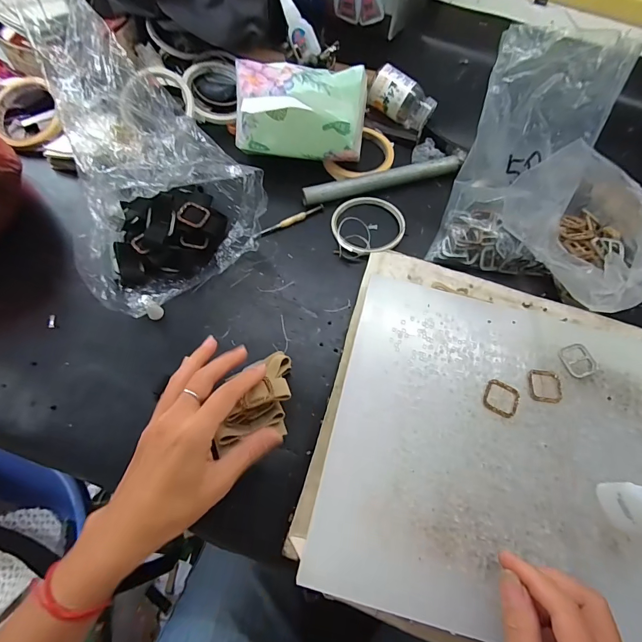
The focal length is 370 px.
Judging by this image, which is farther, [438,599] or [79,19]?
[79,19]

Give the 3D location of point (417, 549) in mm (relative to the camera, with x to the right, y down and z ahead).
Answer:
(69, 163, 262)

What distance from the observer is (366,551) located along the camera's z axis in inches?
10.26

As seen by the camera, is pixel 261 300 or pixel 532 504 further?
pixel 261 300

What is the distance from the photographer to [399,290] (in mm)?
350

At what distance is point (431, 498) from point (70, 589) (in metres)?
0.242

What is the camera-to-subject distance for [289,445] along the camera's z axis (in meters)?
0.331

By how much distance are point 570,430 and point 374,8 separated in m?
0.516

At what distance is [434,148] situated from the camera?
1.607 feet

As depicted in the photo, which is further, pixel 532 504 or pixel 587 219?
pixel 587 219

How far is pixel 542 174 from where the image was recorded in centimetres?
35.4

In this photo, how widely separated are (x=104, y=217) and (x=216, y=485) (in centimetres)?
27.2

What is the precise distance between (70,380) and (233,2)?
44.8cm

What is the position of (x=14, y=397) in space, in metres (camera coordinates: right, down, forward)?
(-0.277, 0.069, 0.332)

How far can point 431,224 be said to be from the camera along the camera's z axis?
44.9cm

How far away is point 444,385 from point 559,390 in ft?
0.325

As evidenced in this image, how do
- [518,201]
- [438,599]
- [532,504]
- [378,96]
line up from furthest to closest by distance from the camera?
[378,96], [518,201], [532,504], [438,599]

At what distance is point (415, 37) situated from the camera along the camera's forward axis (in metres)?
0.504

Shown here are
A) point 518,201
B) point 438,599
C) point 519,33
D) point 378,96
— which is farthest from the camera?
point 378,96

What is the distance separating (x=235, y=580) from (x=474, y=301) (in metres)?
0.366

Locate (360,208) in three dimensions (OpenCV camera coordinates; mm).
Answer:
(48, -137, 449)

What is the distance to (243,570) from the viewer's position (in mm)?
377

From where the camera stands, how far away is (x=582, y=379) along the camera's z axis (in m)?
0.324
